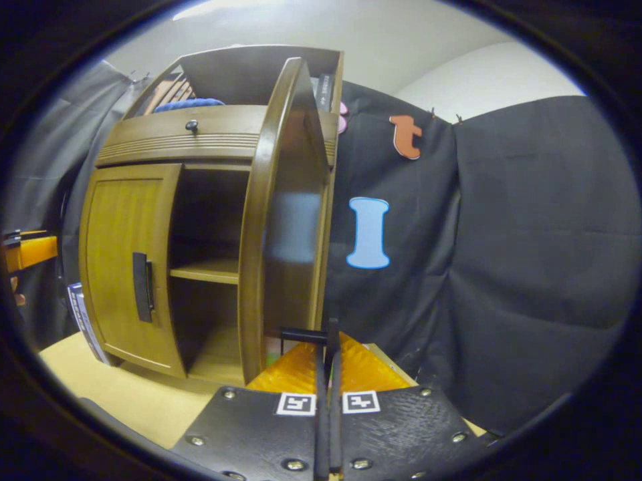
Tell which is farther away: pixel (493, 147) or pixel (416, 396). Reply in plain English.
Out of pixel (493, 147) and pixel (416, 396), the one further from the camera is pixel (493, 147).
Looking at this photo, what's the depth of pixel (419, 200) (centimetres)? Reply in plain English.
In camera coordinates, pixel (419, 200) has a depth of 87.3 cm.
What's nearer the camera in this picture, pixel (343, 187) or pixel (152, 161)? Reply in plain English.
Of pixel (343, 187) and pixel (152, 161), the shallower in depth is pixel (152, 161).
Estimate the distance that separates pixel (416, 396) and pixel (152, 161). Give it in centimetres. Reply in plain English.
The direct distance between pixel (416, 396) and pixel (152, 161) works out to 49.4 cm.
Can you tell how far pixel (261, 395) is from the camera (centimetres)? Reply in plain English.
The distance between the camera and pixel (261, 395) comes out to 6.1 cm.
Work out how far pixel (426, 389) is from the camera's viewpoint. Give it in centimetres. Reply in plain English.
The scene depth at pixel (426, 389) is 5.8 cm.
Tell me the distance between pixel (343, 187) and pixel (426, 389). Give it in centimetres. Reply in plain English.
The actual distance between pixel (343, 187) and pixel (426, 389) is close to 80.3 cm.
